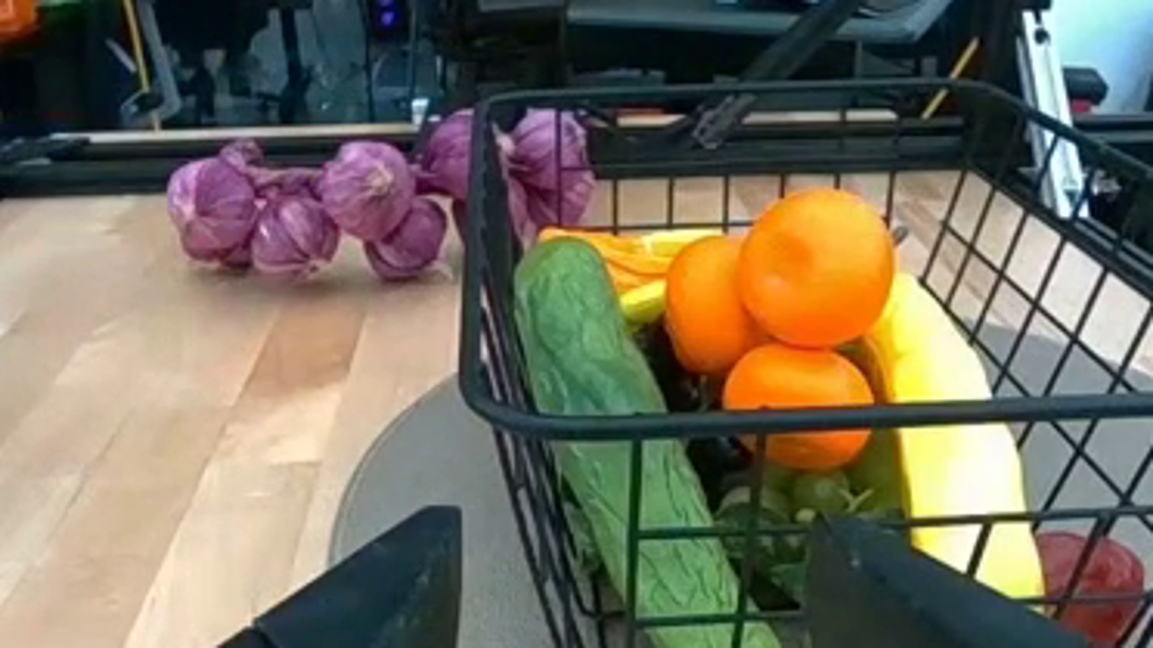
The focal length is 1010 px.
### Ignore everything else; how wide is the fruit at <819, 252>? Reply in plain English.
Width-wise, the fruit at <819, 252> comes in at 0.044 metres.

